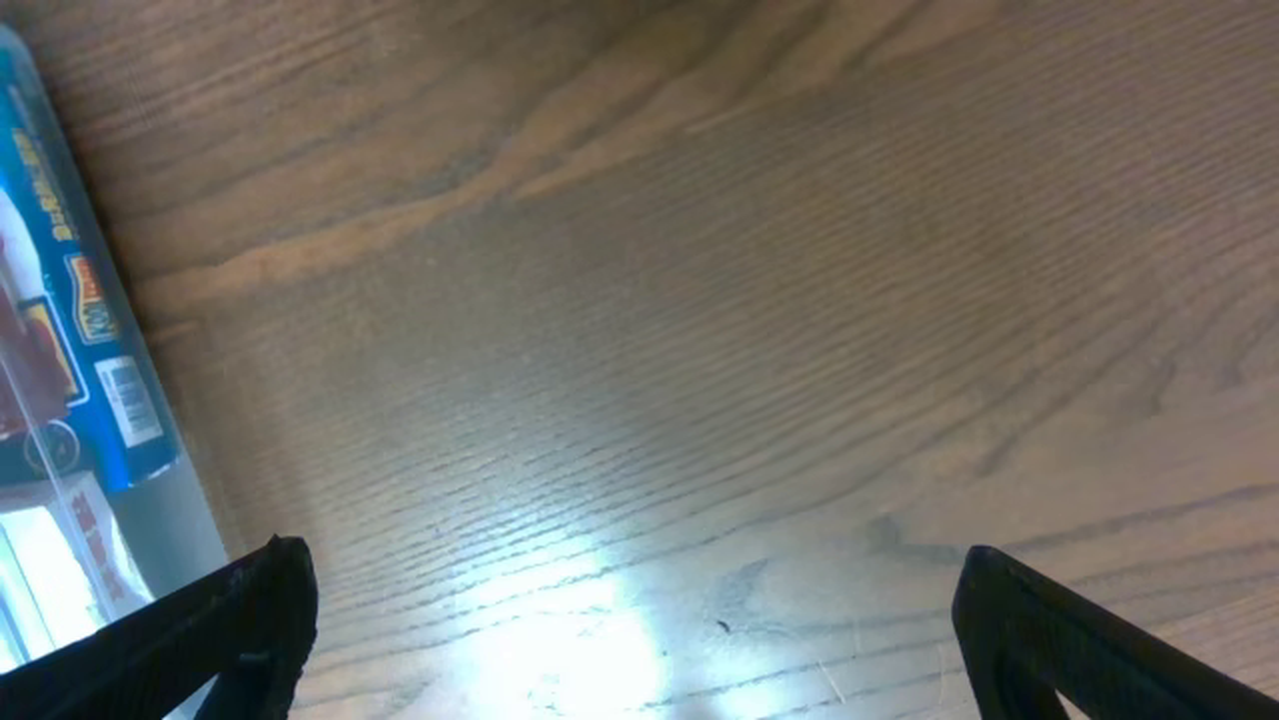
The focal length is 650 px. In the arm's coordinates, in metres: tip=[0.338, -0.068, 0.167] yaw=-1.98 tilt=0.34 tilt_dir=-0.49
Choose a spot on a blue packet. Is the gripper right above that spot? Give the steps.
Blue packet: at (112, 439)
Spot straight below the gripper: (623, 400)
Gap right in the picture ≈ -0.191 m
Gap up in the picture ≈ -0.010 m
Picture right, in the arm's axes = (cos(yaw), sin(yaw)) = (cos(-1.98), sin(-1.98)) = (-0.398, -0.917)
Picture up, in the arm's axes = (-sin(yaw), cos(yaw)) = (0.917, -0.398)
Move = gap right × picture right + gap up × picture up = -0.191 × (-0.398, -0.917) + (-0.010) × (0.917, -0.398) = (0.067, 0.179) m
Goal = tip + move = (0.338, -0.068) + (0.067, 0.179) = (0.405, 0.111) m
Length of the move = √(0.067² + 0.179²) = 0.191 m
Lined up (within 0.02 m)? 0.191 ≥ 0.02, so no
